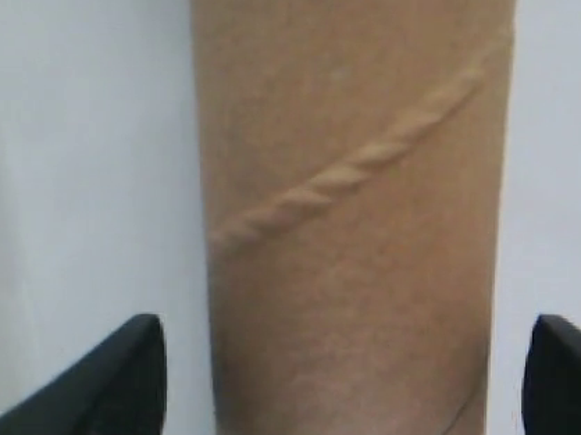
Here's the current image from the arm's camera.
Can you tell me the distance from the gripper's fingers to the empty cardboard tube located at (349, 88)?
The fingertips are 56 millimeters from the empty cardboard tube located at (349, 88).
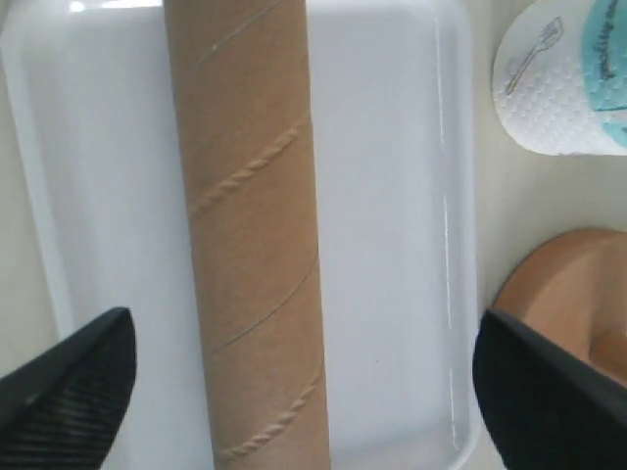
Can you tell me the distance from the gripper's fingers to the wooden holder located at (568, 295)?
The fingertips are 188 millimeters from the wooden holder located at (568, 295).
